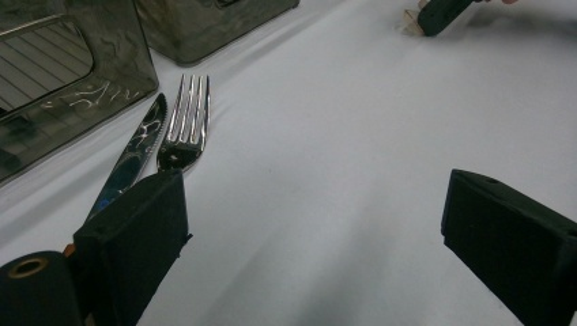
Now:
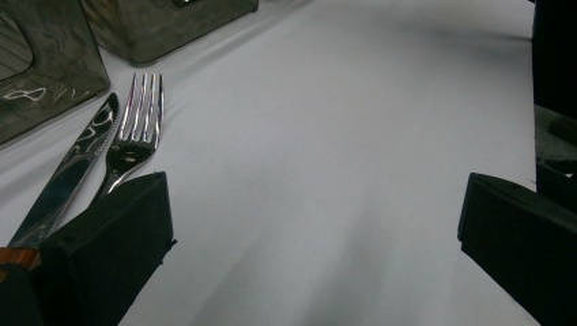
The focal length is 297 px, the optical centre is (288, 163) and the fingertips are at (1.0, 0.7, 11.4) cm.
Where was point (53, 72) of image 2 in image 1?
[110, 74]
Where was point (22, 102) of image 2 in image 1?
[82, 105]
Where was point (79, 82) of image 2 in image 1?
[132, 83]
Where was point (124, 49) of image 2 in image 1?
[171, 49]
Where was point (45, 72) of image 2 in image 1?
[103, 75]
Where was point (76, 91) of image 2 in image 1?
[130, 92]
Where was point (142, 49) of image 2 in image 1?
[187, 48]
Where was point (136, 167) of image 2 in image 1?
[185, 169]
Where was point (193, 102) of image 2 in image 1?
[238, 103]
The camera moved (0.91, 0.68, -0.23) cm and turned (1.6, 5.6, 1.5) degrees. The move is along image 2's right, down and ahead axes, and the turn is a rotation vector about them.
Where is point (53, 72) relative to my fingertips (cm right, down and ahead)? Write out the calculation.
In image 1: (110, 74)
Lens distortion: small, but the shift is too small to rely on once the turn is undone
Estimated depth ≈ 15.4 cm
Right of the camera ≈ -12.4 cm
Down from the camera ≈ -4.8 cm
From the fingertips = (right, down, depth) - fingertips = (-12.4, -4.8, 15.4) - (1.0, 0.7, 11.4) = (-13.4, -5.5, 4.0) cm
Between the fingers? no
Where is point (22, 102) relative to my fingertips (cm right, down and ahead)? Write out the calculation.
In image 1: (82, 105)
Lens distortion: small, but the shift is too small to rely on once the turn is undone
Estimated depth ≈ 14.8 cm
Right of the camera ≈ -13.4 cm
Down from the camera ≈ -3.1 cm
From the fingertips = (right, down, depth) - fingertips = (-13.4, -3.1, 14.8) - (1.0, 0.7, 11.4) = (-14.4, -3.8, 3.4) cm
Between the fingers? no
